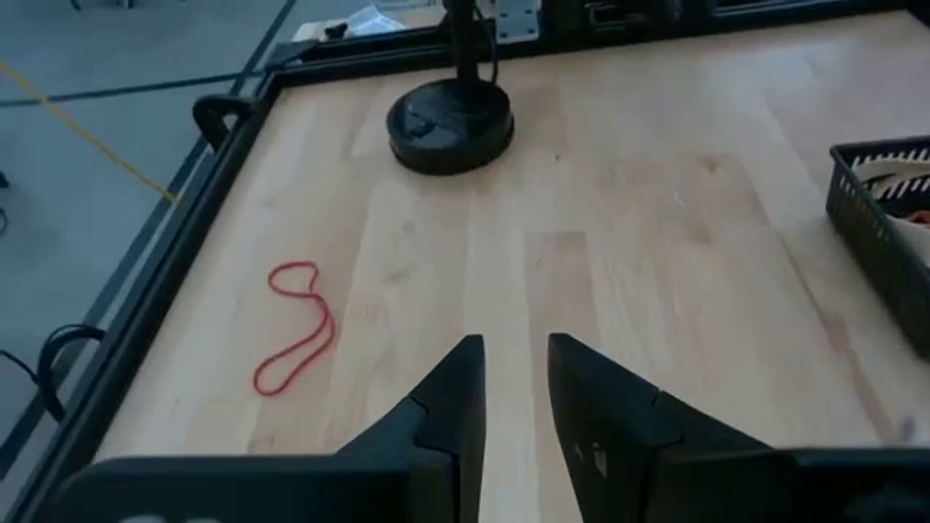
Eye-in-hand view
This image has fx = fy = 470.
the small black slotted plastic bin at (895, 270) offset from gripper (L/R): right: 250 mm
fingers to the small black slotted plastic bin forward along the gripper's axis: 171 mm
